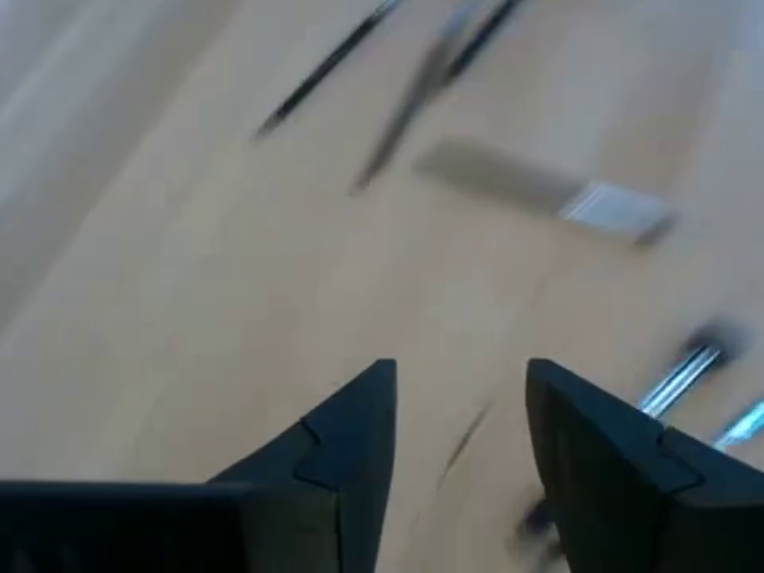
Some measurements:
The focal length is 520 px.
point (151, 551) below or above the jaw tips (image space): Below.
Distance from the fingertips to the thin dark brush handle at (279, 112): 9 inches.
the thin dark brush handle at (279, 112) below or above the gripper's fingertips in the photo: Above.
